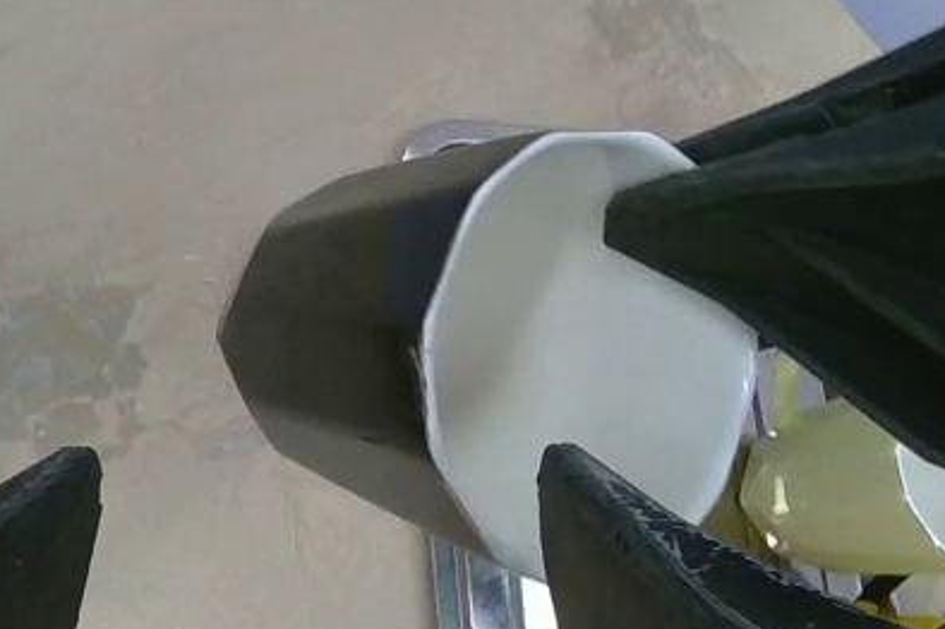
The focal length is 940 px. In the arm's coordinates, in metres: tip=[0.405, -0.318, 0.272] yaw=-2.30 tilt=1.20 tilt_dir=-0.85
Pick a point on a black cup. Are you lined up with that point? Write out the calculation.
Black cup: at (344, 337)
Where the gripper would land if lowered vertically: (156, 579)
Error right in the image ≈ 0.007 m
Error up in the image ≈ 0.025 m
Image right, in the arm's axes = (cos(yaw), sin(yaw)) = (cos(-2.30), sin(-2.30)) = (-0.666, -0.746)
Image up, in the arm's axes = (-sin(yaw), cos(yaw)) = (0.746, -0.666)
Move = error right × image right + error up × image up = 0.007 × (-0.666, -0.746) + 0.025 × (0.746, -0.666) = (0.014, -0.022) m
Target = tip + move = (0.405, -0.318) + (0.014, -0.022) = (0.419, -0.340) m
Distance to move = √(0.014² + (-0.022)²) = 0.026 m
Lined up (within 0.02 m)? 0.026 ≥ 0.02, so no
